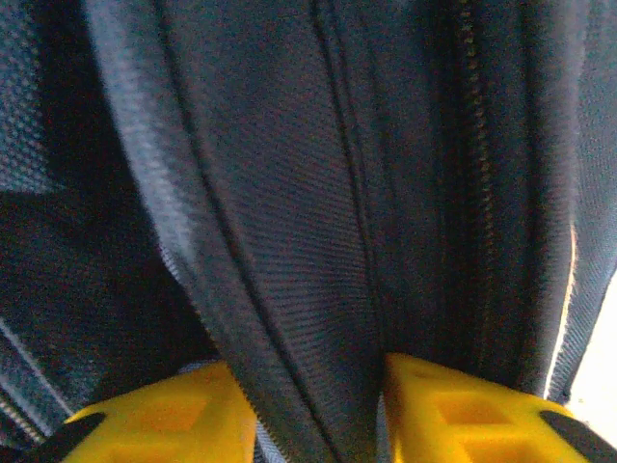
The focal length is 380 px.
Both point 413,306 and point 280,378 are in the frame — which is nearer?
point 280,378

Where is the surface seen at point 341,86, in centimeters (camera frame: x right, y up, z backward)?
(0.5, 2.7, -6.9)

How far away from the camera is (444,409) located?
0.217 feet

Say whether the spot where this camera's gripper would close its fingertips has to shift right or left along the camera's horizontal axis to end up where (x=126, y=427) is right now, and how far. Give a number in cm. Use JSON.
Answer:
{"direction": "left", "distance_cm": 3.1}

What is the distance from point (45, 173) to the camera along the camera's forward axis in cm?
6.5

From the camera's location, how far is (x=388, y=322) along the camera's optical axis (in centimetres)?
8.7

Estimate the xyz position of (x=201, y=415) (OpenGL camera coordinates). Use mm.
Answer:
(-19, -31, -63)

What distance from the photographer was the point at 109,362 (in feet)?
0.241

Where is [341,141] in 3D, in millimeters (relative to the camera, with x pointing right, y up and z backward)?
(5, 17, -71)

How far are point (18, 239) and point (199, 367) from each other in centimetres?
4.3

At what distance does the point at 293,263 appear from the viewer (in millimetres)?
65

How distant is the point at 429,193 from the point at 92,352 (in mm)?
74

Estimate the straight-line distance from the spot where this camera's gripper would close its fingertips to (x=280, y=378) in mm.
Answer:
33

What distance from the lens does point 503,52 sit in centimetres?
6.1

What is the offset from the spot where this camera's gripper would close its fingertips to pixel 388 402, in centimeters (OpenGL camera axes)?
(1.6, -0.5, 0.5)

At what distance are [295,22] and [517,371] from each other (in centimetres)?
7.8

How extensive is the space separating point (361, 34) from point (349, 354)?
61 mm

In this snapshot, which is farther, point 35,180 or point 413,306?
point 413,306

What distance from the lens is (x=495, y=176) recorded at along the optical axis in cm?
6.8

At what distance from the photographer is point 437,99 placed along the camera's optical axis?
0.235 ft

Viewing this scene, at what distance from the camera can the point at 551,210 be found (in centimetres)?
6.6

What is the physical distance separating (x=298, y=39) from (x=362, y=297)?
51 millimetres
